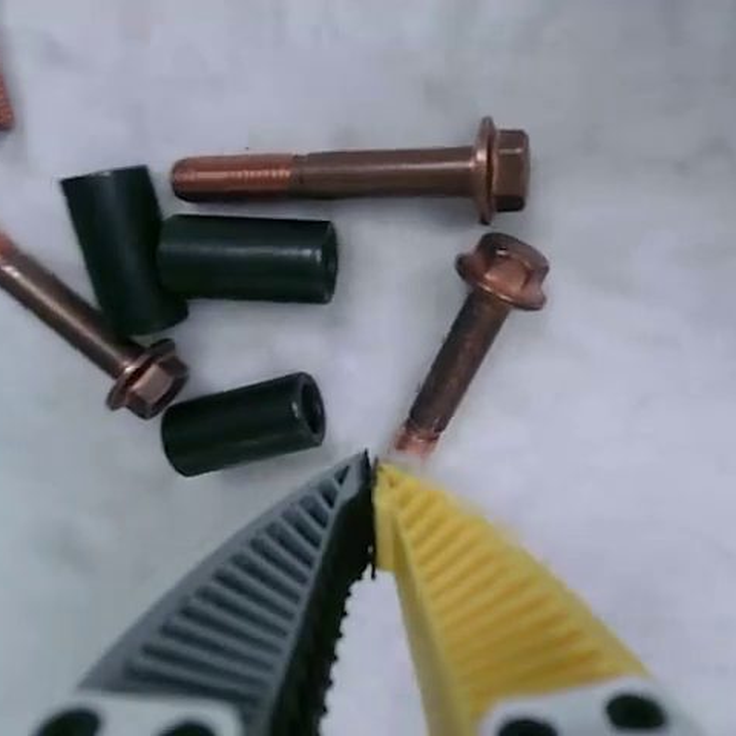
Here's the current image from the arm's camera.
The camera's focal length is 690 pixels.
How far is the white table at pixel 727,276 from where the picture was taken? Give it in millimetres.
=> 149 millimetres, roughly.
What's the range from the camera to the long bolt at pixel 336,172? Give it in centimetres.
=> Roughly 13.4 centimetres.
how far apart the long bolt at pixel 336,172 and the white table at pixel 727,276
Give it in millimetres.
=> About 85 millimetres apart.
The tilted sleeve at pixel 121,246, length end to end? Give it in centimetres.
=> Approximately 3.3 centimetres.
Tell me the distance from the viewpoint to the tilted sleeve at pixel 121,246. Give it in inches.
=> It's about 5.5 inches away.
